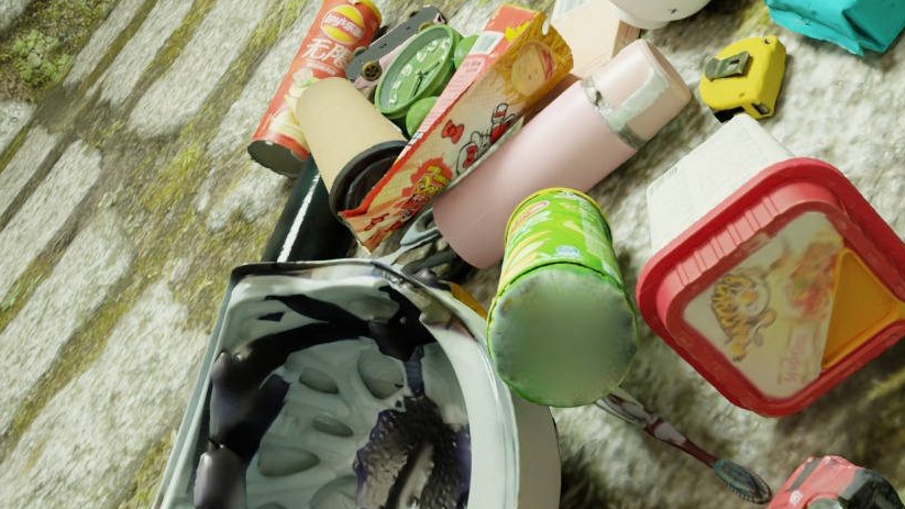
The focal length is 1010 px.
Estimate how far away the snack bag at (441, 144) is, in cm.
74.2
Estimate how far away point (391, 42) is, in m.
1.048
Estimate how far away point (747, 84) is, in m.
0.651
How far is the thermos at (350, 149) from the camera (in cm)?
87.8
